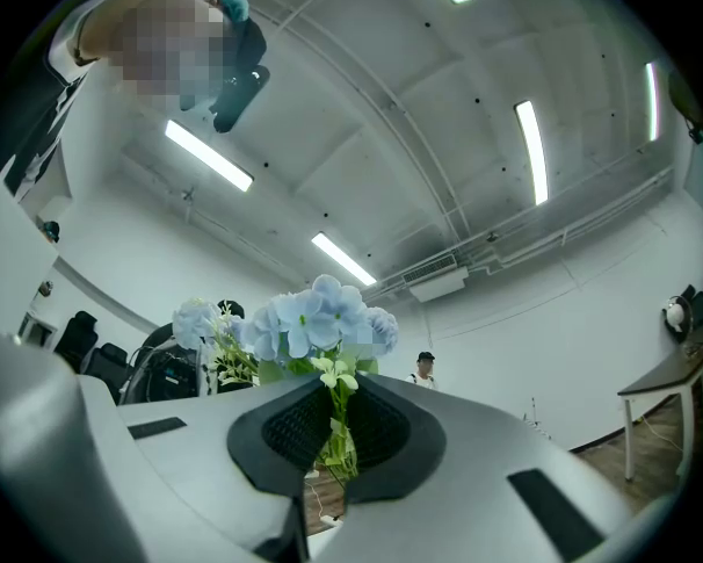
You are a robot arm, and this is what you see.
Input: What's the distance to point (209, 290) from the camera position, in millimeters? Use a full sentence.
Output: In camera coordinates, point (209, 290) has a depth of 2079 mm.
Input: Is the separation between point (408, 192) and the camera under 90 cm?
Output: No.
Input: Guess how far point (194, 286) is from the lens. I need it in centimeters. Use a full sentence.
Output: From where the picture was taken, point (194, 286) is about 192.2 cm away.
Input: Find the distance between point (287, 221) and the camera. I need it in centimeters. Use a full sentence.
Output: In camera coordinates, point (287, 221) has a depth of 244.9 cm.
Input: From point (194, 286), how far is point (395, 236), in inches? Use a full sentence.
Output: From point (194, 286) to point (395, 236) it is 122.8 in.
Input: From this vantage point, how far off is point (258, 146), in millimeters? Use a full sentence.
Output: The range from the camera to point (258, 146) is 1685 mm.
